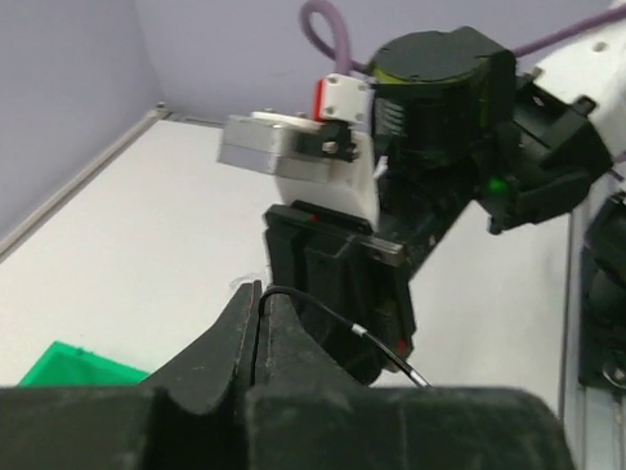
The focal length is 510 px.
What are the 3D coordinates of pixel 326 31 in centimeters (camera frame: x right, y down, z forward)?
(2.0, -31.5, 78.2)

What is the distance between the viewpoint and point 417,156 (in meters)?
0.272

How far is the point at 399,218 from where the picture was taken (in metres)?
0.281

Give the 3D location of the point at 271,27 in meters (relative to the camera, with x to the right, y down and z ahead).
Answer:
(-0.068, -0.333, 0.807)

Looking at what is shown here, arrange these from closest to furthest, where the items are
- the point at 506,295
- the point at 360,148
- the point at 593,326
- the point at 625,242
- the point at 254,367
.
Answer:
the point at 254,367 → the point at 360,148 → the point at 625,242 → the point at 593,326 → the point at 506,295

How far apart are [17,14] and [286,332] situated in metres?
0.753

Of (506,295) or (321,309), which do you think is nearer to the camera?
(321,309)

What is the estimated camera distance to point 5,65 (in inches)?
25.91

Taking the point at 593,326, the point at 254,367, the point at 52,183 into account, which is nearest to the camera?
the point at 254,367

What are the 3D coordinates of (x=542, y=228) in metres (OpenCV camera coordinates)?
(0.294, -0.008, 0.660)

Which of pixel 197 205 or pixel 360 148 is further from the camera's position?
pixel 197 205

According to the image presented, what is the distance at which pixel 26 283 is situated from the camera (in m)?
0.635

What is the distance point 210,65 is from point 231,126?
72.7 centimetres

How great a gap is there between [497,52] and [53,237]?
0.649m

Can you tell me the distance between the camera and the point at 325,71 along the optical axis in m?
0.825

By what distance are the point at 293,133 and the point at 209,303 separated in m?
0.419

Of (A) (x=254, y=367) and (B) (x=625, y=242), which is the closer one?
(A) (x=254, y=367)

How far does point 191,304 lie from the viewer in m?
0.597

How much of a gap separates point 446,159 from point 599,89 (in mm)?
105

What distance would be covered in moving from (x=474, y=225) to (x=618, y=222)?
0.710 ft

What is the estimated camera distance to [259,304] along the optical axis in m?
0.123

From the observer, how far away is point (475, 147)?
0.283 metres

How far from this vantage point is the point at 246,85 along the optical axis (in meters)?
0.898
